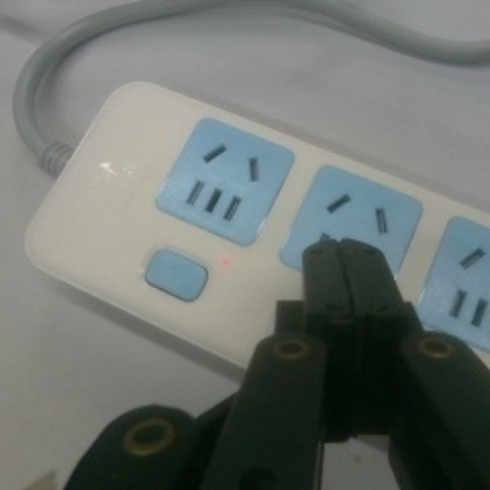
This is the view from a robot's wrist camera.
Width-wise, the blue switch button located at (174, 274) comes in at 0.01 m.
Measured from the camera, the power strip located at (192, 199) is 0.13 m away.
